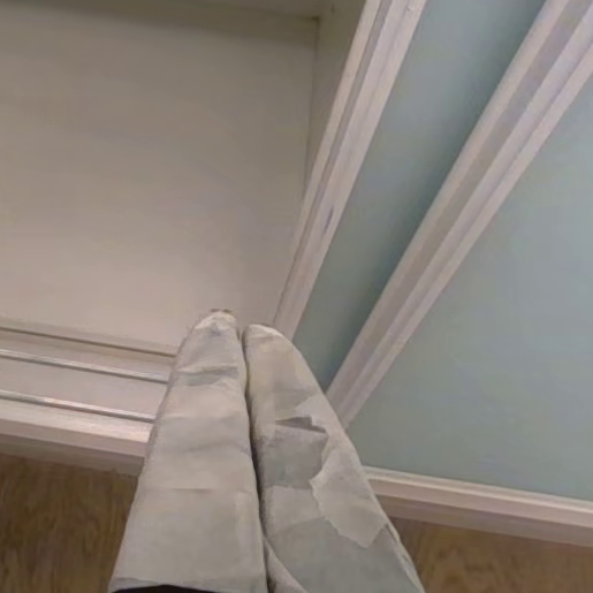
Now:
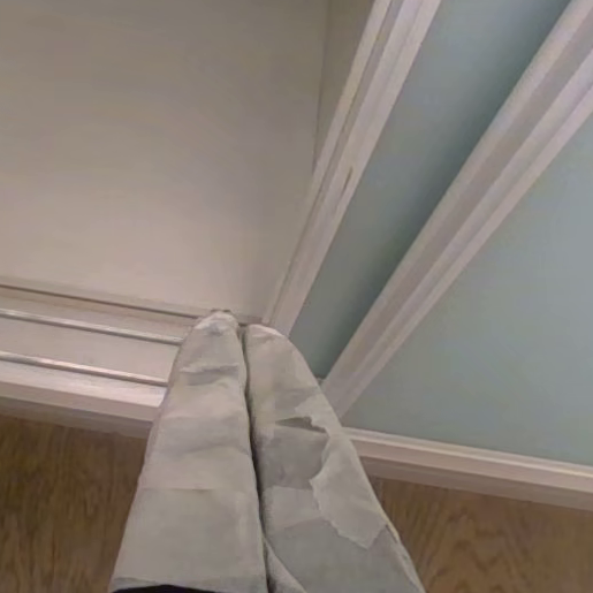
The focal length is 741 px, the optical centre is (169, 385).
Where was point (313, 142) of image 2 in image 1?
[301, 193]
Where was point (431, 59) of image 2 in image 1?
[397, 110]
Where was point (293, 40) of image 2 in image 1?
[280, 100]
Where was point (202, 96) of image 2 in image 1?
[195, 151]
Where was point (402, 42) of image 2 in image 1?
[371, 95]
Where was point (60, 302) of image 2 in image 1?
[60, 343]
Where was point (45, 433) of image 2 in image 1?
[45, 471]
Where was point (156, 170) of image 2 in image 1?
[152, 220]
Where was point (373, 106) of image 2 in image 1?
[348, 152]
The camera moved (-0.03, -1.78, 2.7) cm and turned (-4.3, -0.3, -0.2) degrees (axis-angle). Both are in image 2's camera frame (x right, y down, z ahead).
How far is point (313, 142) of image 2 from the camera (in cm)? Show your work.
Same point in image 1: (301, 193)
Lens distortion: small
Without the rotation = (301, 193) rotated by (4.3, 0.3, 0.2) degrees = (309, 133)
Disparity in y = 133 - 142 = -9 px, too small to triangulate
Depth ≈ 78.6 cm
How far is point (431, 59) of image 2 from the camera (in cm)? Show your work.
Same point in image 1: (397, 110)
Lens distortion: small
Without the rotation = (397, 110) rotated by (4.3, 0.3, 0.2) degrees = (410, 45)
Disparity in x = 410 - 431 = -21 px
Pixels from centre = 410 - 169 = 241 px
Depth = (focal length × move right - pixels from centre × move ahead) / disparity = (741 × (-0.03) - 241 × 2.7) / (-21) = (-22.23 - 650.7) / (-21) = -672.93 / (-21) = 32.0 cm
